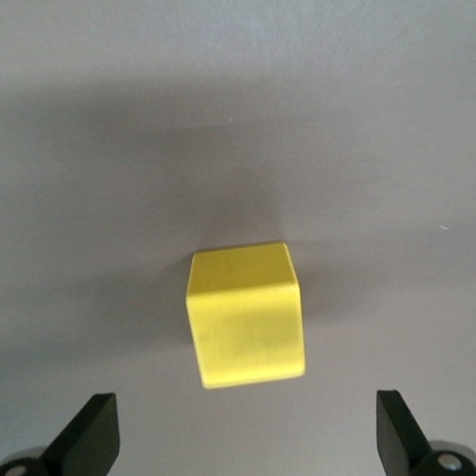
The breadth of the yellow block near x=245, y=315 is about 5 cm.
